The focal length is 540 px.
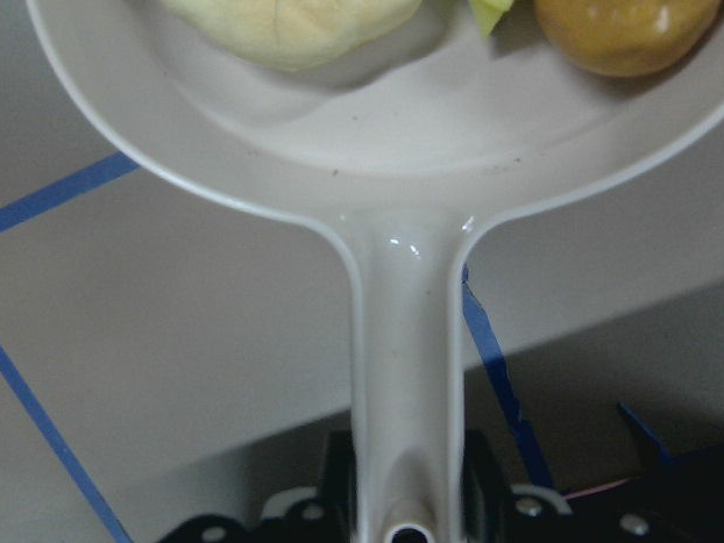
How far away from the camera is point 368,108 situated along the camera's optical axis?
0.20m

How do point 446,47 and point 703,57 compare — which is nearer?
point 703,57

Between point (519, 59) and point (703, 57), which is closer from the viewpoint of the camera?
point (703, 57)

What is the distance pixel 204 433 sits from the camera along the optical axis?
283 mm

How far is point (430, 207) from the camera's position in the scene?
164 millimetres

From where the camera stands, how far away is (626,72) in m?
0.16

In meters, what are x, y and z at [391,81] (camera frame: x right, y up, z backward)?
(0.011, 0.068, -0.194)

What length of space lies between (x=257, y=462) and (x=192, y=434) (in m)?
0.04

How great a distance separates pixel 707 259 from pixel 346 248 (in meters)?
0.17

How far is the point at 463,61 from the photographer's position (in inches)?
7.53

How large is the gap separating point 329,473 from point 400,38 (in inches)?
5.76

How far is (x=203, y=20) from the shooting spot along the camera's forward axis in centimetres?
17.2

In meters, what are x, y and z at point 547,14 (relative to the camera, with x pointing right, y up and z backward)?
(0.057, 0.079, -0.164)

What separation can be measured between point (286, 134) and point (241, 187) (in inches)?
1.48

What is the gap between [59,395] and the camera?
286 millimetres

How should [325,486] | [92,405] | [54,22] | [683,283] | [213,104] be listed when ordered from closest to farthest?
[325,486] < [54,22] < [213,104] < [683,283] < [92,405]

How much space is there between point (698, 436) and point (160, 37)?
289mm

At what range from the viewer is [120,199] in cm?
24.9

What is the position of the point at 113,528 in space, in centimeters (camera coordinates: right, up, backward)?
(-14.3, -14.8, -31.0)

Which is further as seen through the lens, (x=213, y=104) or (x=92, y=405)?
(x=92, y=405)

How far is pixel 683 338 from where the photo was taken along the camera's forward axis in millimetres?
240

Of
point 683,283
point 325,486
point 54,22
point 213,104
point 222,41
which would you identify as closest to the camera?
point 325,486

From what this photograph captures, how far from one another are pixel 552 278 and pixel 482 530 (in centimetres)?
13.8
